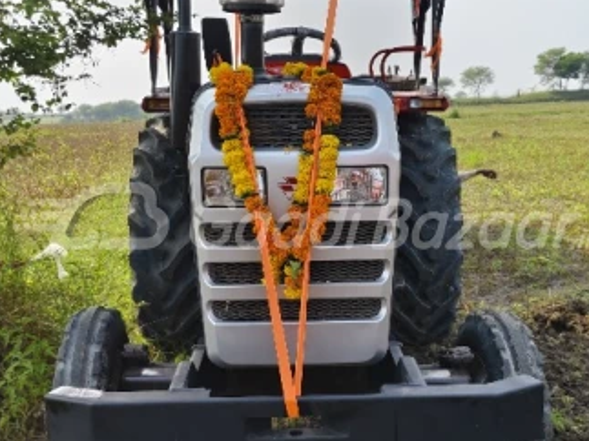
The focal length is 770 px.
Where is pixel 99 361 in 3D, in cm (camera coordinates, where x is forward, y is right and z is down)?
(286, -72, 52)

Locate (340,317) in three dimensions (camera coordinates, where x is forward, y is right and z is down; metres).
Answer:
(2.69, 0.16, 0.34)

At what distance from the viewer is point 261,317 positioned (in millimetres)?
2678

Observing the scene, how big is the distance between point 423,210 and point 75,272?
2.28 meters

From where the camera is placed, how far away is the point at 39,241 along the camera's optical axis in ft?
15.0

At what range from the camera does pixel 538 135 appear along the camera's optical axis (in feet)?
72.1

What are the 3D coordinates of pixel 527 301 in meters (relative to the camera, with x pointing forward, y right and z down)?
(5.34, 1.62, 0.56)

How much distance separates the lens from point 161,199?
11.1 ft

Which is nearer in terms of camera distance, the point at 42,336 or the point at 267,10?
the point at 267,10

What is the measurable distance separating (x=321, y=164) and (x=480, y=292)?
11.4ft

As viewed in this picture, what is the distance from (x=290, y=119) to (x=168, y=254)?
94 cm

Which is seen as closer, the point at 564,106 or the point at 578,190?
the point at 578,190

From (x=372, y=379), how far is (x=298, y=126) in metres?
1.00

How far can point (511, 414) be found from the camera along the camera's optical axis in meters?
2.36

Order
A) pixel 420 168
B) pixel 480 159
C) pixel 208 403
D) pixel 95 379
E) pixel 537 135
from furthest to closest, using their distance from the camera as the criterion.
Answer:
1. pixel 537 135
2. pixel 480 159
3. pixel 420 168
4. pixel 95 379
5. pixel 208 403

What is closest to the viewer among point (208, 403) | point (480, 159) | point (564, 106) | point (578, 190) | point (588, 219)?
point (208, 403)

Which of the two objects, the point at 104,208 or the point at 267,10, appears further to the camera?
the point at 104,208

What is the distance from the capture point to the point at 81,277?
4.66m

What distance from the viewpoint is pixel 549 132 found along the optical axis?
2389 cm

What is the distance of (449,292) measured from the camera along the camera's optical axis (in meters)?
3.54

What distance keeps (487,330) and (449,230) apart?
67 centimetres

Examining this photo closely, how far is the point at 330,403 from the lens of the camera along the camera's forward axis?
2.34 m

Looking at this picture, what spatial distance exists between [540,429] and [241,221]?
116 centimetres
